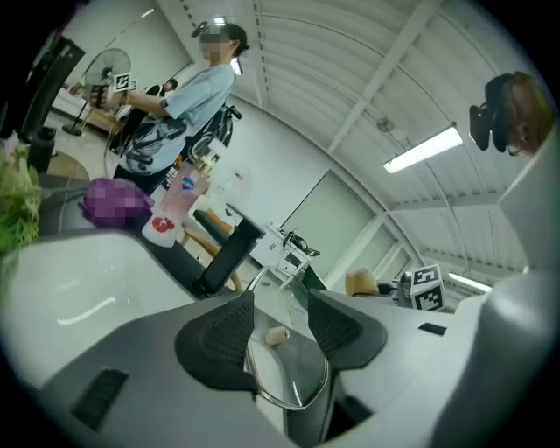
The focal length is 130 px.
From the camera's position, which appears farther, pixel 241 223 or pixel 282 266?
pixel 282 266

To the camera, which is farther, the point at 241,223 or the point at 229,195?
the point at 229,195

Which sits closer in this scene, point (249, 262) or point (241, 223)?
point (241, 223)

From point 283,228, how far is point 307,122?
240.3 centimetres

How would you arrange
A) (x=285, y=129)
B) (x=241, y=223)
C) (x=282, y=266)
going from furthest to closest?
(x=285, y=129)
(x=282, y=266)
(x=241, y=223)

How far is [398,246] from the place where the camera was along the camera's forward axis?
2.729 metres

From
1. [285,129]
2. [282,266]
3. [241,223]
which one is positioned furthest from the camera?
[285,129]

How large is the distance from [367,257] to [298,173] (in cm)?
262.4

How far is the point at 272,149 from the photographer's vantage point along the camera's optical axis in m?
2.720

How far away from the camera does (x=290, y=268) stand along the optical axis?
2311mm

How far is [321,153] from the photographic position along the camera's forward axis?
8.941ft

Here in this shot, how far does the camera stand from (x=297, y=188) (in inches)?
109.45

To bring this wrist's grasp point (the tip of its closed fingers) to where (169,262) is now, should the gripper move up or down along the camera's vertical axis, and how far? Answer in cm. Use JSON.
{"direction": "down", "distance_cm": 2.7}

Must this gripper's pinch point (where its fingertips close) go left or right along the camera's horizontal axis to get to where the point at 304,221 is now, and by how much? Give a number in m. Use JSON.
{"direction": "right", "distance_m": 0.544}

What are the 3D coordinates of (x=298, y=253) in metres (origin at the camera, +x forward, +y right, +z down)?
(2.285, 0.334, 0.473)

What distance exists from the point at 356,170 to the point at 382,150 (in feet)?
2.649

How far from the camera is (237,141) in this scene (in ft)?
8.876

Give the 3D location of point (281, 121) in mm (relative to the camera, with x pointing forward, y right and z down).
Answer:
(2676, 35, -2538)

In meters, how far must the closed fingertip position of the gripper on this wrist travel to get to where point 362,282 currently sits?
0.239

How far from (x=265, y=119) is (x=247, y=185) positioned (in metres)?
1.769

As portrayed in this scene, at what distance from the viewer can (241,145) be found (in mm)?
2709

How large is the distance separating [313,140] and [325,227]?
192.7 cm

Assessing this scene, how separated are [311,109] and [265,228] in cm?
243.1

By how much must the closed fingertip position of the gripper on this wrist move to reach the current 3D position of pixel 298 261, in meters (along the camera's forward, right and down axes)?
(2.209, 0.334, 0.572)

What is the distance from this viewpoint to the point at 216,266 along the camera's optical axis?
0.798 feet

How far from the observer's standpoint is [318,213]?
2.862 m

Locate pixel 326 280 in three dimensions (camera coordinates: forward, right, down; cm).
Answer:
(281.1, 107.7, 123.8)
